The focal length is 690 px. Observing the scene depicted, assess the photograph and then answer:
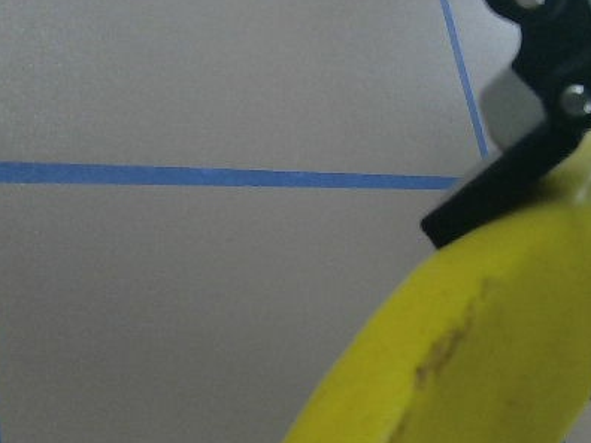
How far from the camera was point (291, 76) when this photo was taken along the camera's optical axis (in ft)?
1.466

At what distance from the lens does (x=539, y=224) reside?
13.5 cm

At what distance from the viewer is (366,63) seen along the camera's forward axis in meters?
0.498

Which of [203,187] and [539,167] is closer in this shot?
[539,167]

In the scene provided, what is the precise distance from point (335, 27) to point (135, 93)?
177 mm

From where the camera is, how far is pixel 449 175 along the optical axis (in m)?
0.522

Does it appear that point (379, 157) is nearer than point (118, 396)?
No

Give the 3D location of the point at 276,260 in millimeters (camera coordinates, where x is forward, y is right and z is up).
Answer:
(395, -11, -22)

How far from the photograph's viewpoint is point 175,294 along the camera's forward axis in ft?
1.141

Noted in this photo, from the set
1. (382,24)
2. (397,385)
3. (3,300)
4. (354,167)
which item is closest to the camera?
(397,385)

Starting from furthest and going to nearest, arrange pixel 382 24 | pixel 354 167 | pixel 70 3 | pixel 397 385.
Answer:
1. pixel 382 24
2. pixel 354 167
3. pixel 70 3
4. pixel 397 385

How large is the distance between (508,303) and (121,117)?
0.276 metres

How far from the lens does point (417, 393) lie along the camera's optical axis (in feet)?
0.376

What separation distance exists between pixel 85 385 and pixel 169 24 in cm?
20.5

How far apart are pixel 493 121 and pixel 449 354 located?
47mm

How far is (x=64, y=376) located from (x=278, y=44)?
24.9cm

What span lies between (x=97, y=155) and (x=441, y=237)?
0.235 metres

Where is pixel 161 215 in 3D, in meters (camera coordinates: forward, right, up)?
(0.357, -0.068, 0.003)

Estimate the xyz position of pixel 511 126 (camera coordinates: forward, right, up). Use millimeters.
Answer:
(132, 41, 18)

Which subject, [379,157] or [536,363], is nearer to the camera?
[536,363]

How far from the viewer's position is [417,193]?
49.1cm

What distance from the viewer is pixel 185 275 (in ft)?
1.165

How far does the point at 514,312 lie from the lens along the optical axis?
12.5 centimetres
